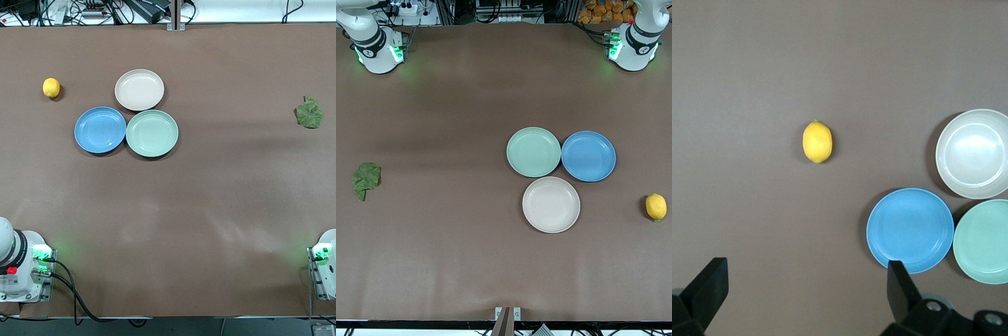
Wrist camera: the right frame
What's the approach-axis offset to the lemon at (817, 141) from the fingertips? 40.2 cm.
